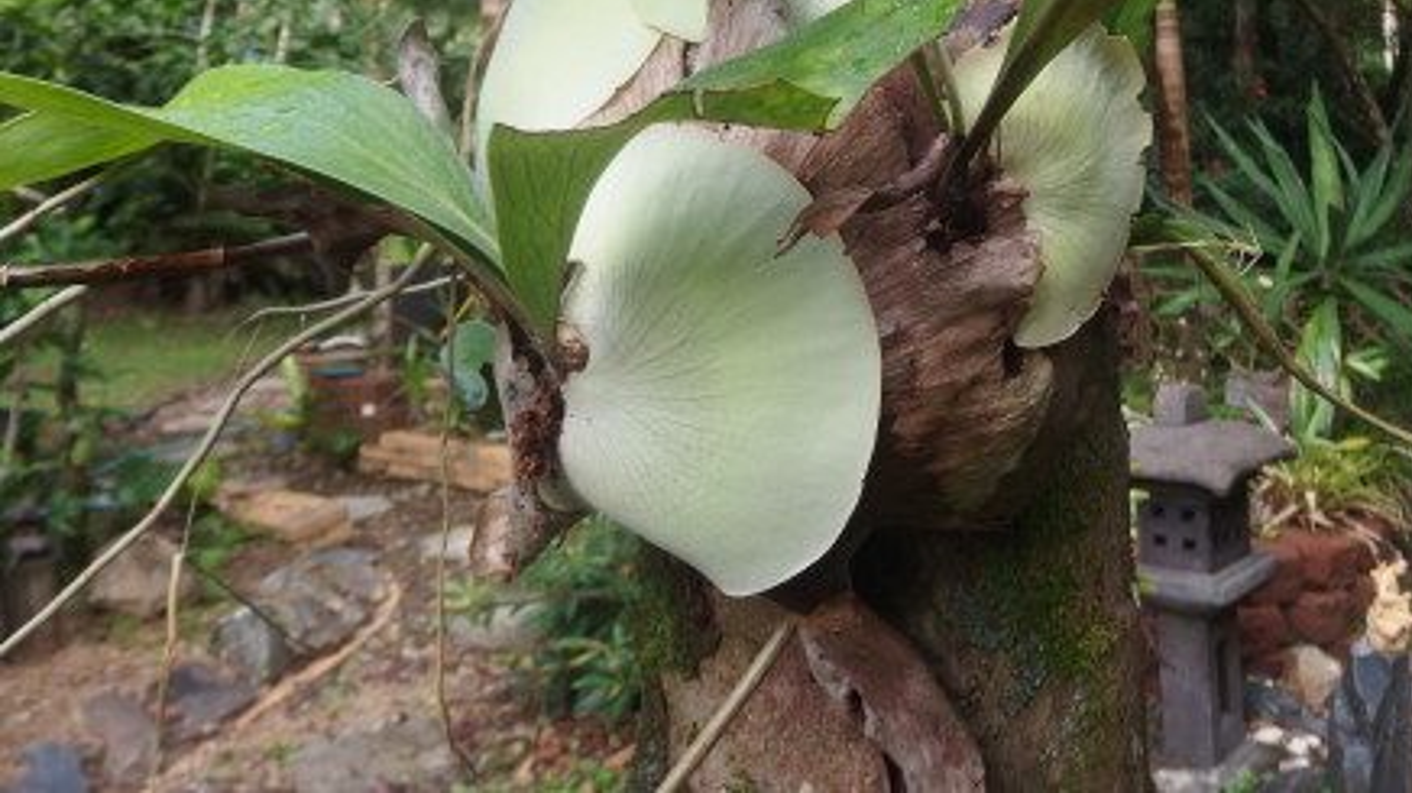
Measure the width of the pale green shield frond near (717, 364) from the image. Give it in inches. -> Maybe 6.9 inches.
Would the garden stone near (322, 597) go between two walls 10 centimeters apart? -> No.
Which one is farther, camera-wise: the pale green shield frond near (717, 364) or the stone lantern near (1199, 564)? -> It would be the stone lantern.
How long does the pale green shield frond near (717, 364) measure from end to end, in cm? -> Estimated 25.9 centimeters.
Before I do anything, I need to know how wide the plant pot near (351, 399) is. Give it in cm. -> The plant pot near (351, 399): about 31.9 centimeters.
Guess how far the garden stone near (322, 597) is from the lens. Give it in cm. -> Close to 362.6 centimeters.
